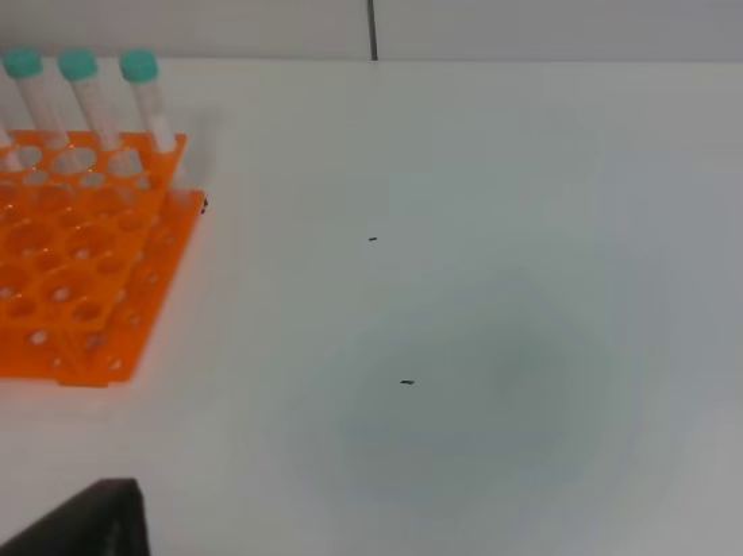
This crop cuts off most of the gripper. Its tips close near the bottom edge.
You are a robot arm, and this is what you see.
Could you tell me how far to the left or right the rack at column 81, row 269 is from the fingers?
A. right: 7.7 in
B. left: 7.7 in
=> B
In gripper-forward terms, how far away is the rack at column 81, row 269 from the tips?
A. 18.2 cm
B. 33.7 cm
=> B
